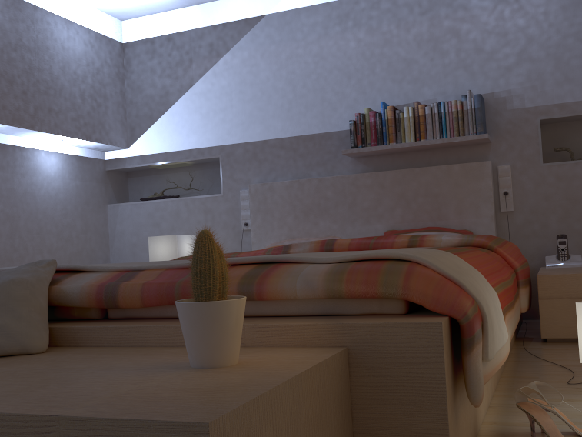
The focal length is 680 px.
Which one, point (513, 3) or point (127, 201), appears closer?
point (513, 3)

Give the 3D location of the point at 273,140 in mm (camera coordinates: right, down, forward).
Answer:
(-127, -556, 4865)

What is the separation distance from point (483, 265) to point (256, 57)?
9.83 feet

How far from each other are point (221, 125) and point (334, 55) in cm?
97

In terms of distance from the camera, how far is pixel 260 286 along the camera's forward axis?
65.9 inches

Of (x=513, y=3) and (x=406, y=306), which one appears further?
(x=513, y=3)

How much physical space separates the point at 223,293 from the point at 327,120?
3.45m

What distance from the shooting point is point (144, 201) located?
5249 millimetres

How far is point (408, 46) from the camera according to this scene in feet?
14.9

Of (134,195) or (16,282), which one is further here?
(134,195)

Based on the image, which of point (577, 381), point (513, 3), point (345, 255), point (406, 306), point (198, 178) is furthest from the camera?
point (198, 178)

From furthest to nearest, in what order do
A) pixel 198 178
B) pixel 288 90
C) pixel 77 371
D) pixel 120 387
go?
pixel 198 178 > pixel 288 90 > pixel 77 371 > pixel 120 387

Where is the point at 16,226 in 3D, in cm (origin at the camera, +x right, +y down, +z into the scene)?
(-180, 5, 445)

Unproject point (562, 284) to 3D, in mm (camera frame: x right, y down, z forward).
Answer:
(1299, 315, 3283)

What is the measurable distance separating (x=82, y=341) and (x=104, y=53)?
12.5ft

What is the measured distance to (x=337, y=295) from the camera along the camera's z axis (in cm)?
161

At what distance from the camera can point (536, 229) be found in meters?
4.22

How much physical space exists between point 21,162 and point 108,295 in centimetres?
306

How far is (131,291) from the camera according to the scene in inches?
70.9

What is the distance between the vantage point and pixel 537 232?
13.8 feet

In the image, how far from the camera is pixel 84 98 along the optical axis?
486 cm

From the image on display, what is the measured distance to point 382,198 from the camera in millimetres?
4466

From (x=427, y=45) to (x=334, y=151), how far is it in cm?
92
